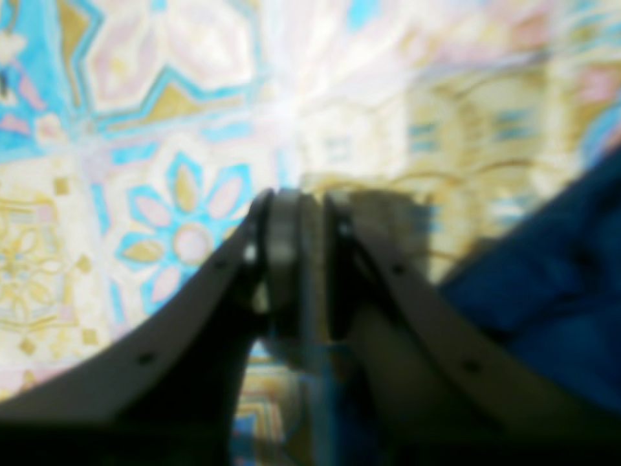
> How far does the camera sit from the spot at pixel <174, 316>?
2.6 inches
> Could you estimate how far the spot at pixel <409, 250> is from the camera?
5.0 inches
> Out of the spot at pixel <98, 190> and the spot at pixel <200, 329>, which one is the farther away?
the spot at pixel <98, 190>
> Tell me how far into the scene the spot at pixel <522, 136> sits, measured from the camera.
4.5 inches
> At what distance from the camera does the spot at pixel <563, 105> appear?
4.4 inches
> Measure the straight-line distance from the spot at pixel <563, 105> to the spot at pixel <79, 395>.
5.6 inches
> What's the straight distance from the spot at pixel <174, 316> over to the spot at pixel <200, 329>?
0.3 inches
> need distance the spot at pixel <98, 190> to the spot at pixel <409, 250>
4.9 inches
